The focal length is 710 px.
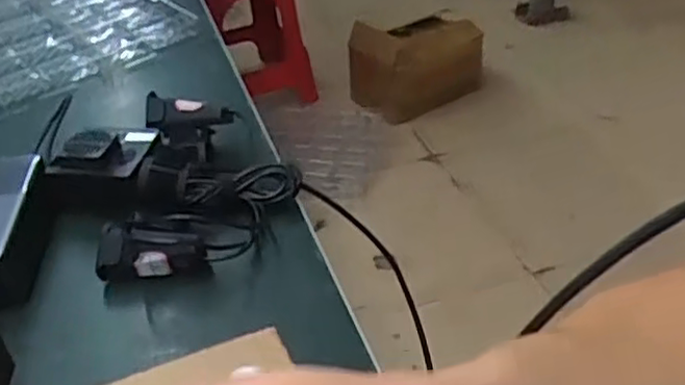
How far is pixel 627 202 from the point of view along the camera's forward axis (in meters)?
2.069

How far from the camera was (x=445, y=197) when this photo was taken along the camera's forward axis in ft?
6.386

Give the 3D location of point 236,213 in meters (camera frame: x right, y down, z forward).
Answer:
(-0.086, 0.017, 0.575)

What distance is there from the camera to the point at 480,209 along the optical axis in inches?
77.75

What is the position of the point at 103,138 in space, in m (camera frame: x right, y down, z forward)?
(-0.196, -0.044, 0.579)

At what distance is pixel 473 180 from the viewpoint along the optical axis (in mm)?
2011

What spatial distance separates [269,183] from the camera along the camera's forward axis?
595 millimetres

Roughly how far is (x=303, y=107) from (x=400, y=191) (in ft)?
1.569

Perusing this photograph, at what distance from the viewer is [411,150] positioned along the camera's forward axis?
6.492 feet

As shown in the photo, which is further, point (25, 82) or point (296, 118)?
point (296, 118)

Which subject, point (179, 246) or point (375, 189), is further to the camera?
point (375, 189)

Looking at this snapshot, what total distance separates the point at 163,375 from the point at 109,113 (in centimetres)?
41.9

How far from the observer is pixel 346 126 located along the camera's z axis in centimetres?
201.8

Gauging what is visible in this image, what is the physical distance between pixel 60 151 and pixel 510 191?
1.641m

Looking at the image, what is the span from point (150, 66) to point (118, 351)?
42.3cm

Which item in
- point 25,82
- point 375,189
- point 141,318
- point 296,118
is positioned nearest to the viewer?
point 141,318

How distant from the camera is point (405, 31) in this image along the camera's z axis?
2.011 metres

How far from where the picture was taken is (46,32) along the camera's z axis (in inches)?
35.07

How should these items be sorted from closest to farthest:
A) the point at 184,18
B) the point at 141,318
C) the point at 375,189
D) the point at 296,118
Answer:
1. the point at 141,318
2. the point at 184,18
3. the point at 375,189
4. the point at 296,118

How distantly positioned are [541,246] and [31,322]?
1.671 m

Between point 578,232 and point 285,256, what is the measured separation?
5.388 feet

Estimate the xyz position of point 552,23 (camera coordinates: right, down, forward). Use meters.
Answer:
(0.698, -0.564, 2.430)

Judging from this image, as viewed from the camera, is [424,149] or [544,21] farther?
[544,21]
